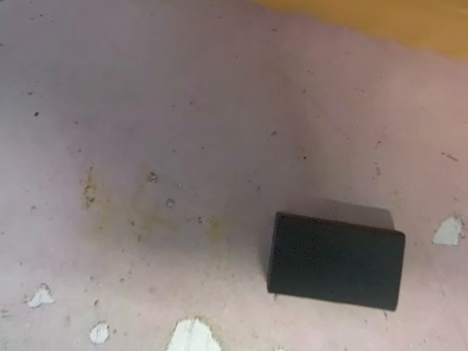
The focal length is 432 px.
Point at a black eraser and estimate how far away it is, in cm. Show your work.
Pixel: (332, 271)
Endpoints: (271, 251), (402, 271)
Size in the image = sqrt((402 - 271)**2 + (271 - 251)**2) = 133 px
Physical size ~ 4.4 cm
Depth = focal length * physical size / size in the image = 432 * 4.4 / 133 = 14.3 cm
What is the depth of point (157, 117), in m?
0.15
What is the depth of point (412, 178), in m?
0.16
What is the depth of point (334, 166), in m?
0.15
